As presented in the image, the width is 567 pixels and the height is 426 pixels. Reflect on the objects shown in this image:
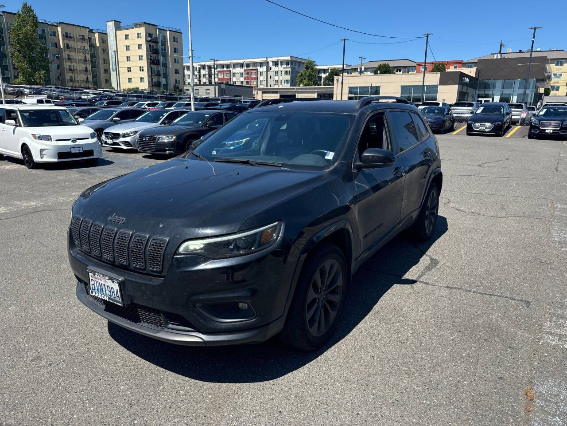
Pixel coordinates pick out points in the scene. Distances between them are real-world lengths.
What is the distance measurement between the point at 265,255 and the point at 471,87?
73.6 metres

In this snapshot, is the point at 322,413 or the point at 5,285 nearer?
the point at 322,413

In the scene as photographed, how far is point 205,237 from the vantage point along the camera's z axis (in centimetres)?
244

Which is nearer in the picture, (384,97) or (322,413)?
(322,413)

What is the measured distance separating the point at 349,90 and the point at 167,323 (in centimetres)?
7020

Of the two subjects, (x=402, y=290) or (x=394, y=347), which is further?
(x=402, y=290)

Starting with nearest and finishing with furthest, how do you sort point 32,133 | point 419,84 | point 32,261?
point 32,261, point 32,133, point 419,84

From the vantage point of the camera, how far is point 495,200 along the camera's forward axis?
7977 mm

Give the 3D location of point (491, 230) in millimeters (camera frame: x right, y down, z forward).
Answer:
(3069, 264, 6098)

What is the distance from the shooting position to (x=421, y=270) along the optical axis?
15.1 feet

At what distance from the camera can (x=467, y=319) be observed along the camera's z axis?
3553mm

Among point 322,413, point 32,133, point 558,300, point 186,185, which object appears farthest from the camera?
point 32,133

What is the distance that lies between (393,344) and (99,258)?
2.22 meters

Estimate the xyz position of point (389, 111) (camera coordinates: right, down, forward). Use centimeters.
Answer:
(114, -109, 446)

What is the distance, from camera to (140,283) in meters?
2.52

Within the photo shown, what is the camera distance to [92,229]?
2.80 metres

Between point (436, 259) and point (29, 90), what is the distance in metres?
58.2

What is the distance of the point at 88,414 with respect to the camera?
95.6 inches

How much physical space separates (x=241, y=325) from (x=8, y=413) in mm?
1450

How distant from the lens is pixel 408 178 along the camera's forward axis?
448 cm

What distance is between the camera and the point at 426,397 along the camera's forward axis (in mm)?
2582

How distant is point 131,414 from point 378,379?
1.56 metres

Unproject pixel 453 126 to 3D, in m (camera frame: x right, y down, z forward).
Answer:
(10.44, -5.28, 25.38)
